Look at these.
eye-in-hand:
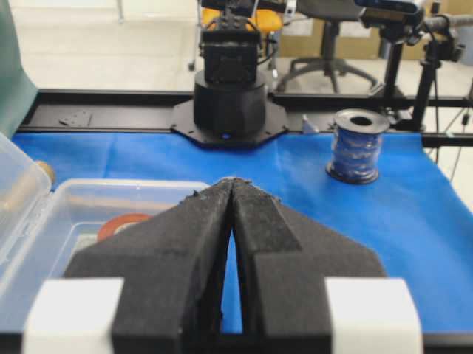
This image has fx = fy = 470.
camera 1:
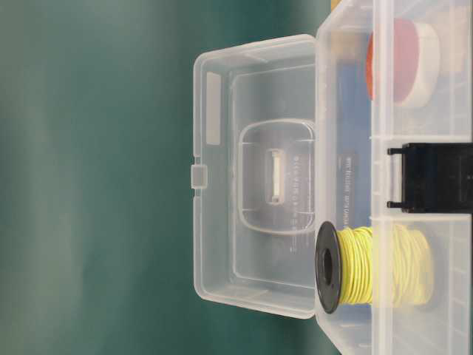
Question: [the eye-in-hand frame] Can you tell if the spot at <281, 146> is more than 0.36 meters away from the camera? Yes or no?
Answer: yes

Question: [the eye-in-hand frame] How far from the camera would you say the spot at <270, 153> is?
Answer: approx. 0.754 meters

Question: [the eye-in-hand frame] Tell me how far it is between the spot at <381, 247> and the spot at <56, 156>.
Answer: approx. 0.494 meters

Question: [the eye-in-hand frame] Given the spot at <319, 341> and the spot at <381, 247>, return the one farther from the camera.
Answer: the spot at <381, 247>

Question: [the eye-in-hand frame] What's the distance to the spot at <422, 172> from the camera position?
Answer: approx. 0.720 meters

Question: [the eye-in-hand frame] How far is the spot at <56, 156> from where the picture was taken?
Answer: approx. 0.729 meters

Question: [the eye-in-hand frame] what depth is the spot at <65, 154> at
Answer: approx. 0.734 meters

